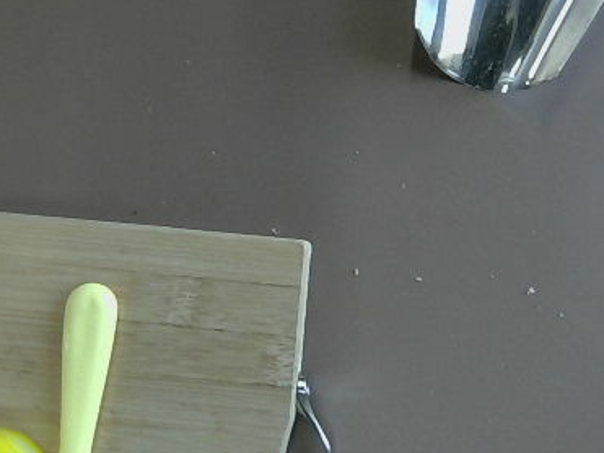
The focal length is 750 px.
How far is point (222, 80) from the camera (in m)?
0.354
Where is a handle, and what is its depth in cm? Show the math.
Location: (88, 321)
Edges: (62, 388), (103, 390)
Apparent span = √((103 − 62)² + (390 − 388)²) = 41 px
Physical span ≈ 1.7 cm
Distance = focal length × physical span / apparent span = 750 × 1.7 / 41 = 31.1 cm
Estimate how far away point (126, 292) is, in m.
0.337
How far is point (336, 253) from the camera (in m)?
0.352
